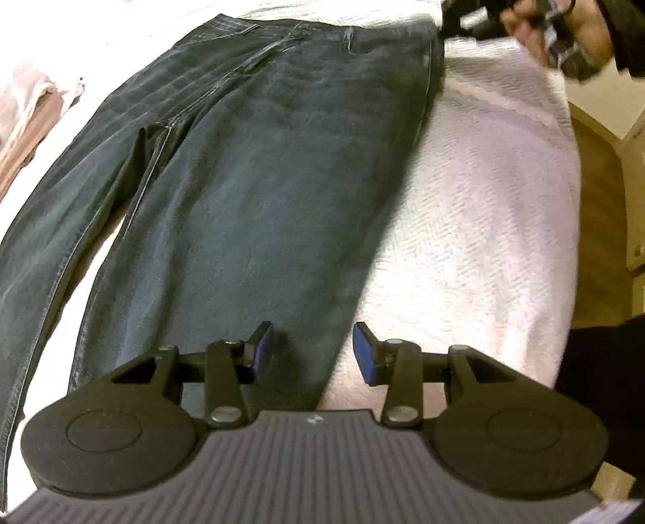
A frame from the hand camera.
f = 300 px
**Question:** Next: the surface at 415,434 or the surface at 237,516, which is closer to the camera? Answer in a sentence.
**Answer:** Depth-wise, of the surface at 415,434 and the surface at 237,516, the nearer is the surface at 237,516.

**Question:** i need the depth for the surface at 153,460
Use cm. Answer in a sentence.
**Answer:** The z-distance from the camera to the surface at 153,460 is 4.3 cm.

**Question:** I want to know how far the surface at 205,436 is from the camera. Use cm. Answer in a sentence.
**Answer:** In camera coordinates, the surface at 205,436 has a depth of 5.4 cm.

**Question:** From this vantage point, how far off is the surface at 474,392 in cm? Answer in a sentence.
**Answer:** Along the camera's viewing axis, the surface at 474,392 is 6.7 cm out.

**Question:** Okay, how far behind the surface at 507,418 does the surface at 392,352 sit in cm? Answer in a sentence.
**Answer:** The range offset of the surface at 392,352 beyond the surface at 507,418 is 5.1 cm.

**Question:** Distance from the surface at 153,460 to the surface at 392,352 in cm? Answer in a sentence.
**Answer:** From the surface at 392,352 to the surface at 153,460 it is 8.6 cm.

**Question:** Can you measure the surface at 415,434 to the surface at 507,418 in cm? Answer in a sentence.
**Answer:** The surface at 507,418 lies at a distance from the surface at 415,434 of about 2.3 cm.

